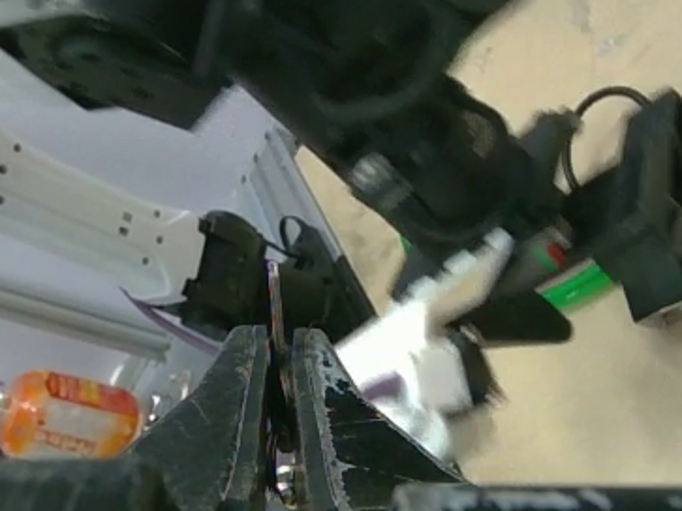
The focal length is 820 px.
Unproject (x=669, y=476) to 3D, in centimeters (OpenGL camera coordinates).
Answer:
(14.9, -10.0, -38.4)

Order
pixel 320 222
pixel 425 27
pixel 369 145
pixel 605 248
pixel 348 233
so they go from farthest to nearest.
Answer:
1. pixel 320 222
2. pixel 348 233
3. pixel 369 145
4. pixel 605 248
5. pixel 425 27

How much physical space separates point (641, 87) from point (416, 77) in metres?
0.260

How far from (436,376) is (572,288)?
9.08 inches

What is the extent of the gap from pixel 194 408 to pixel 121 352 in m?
0.992

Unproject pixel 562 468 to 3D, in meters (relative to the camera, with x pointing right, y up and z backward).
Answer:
(0.114, -0.110, -0.437)

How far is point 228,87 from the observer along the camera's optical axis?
26.8 cm

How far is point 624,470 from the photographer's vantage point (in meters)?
0.404

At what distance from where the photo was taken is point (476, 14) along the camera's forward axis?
220 mm

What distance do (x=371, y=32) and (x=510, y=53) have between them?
1.184ft

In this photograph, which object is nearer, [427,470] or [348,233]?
[427,470]

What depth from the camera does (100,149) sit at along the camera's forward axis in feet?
2.828

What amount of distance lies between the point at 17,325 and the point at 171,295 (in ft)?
1.692

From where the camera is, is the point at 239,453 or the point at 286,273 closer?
the point at 239,453

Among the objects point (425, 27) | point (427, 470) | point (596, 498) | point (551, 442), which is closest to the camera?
point (596, 498)

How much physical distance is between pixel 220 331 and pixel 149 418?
39.2 centimetres

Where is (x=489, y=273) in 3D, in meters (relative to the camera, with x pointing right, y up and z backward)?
(0.050, -0.006, -0.284)

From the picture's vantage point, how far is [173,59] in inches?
10.07

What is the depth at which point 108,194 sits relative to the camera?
0.533 metres

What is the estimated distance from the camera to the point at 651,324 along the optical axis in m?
0.406

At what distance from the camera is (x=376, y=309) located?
2.093 feet

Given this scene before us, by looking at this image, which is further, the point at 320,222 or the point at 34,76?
the point at 320,222

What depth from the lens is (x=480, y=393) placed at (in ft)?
0.847
